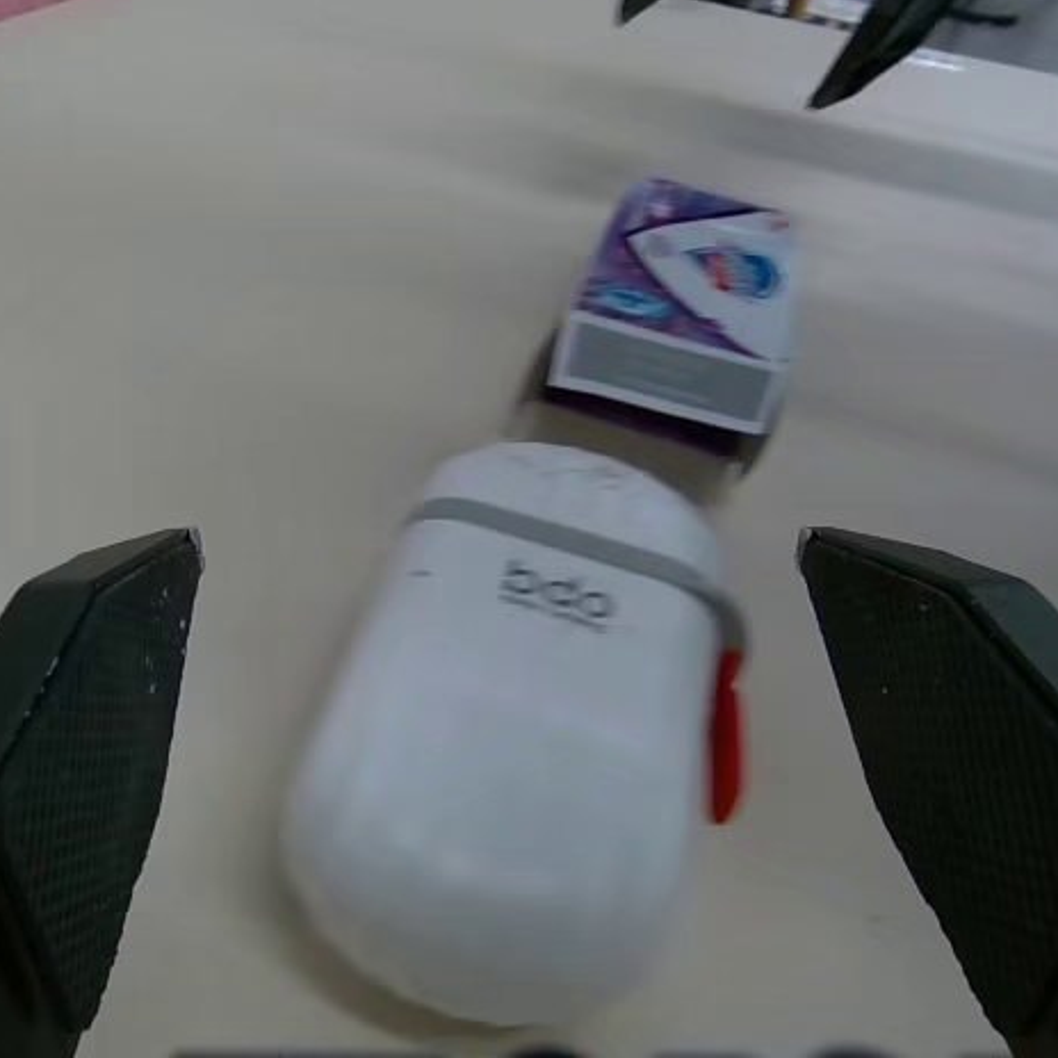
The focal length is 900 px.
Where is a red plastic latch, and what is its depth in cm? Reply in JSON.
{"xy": [726, 728], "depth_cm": 15.4}
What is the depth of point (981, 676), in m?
0.070
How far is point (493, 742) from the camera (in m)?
0.128
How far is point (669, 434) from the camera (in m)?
0.239
